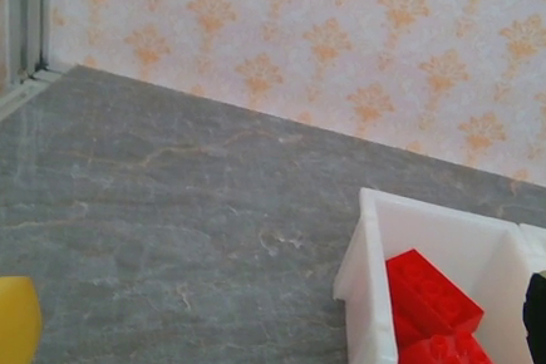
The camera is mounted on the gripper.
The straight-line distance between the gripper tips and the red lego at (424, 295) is 26.2 cm.
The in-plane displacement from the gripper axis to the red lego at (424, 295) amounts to 9.6 cm right and 17.3 cm down.
